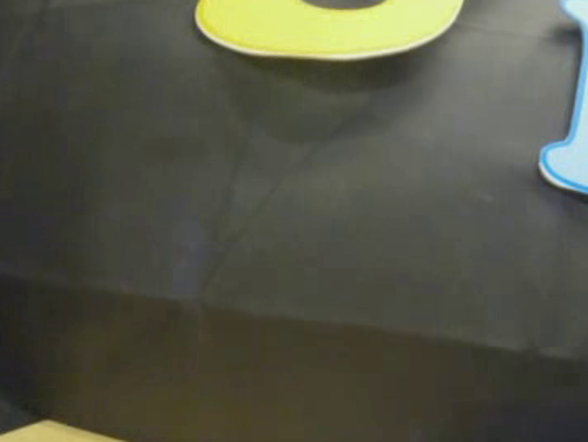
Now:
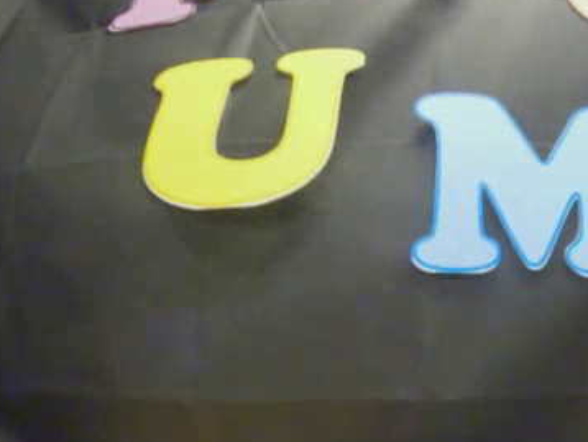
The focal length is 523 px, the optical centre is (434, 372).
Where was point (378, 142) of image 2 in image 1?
[507, 30]
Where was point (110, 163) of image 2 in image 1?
[157, 2]
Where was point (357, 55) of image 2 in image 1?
out of view
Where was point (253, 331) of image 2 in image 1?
[301, 223]
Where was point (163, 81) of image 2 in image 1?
out of view
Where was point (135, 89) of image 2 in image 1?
out of view
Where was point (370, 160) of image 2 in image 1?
[494, 47]
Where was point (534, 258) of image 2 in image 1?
out of view
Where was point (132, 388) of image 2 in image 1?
[112, 282]
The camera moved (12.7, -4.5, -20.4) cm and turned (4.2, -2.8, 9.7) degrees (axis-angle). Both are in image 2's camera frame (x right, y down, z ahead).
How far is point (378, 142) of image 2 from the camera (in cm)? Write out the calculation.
Same point in image 1: (507, 30)
Lens distortion: too large to triangulate
Depth ≈ 74.2 cm
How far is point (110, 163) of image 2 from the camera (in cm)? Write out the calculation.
Same point in image 1: (157, 2)
Lens distortion: too large to triangulate
Depth ≈ 70.6 cm
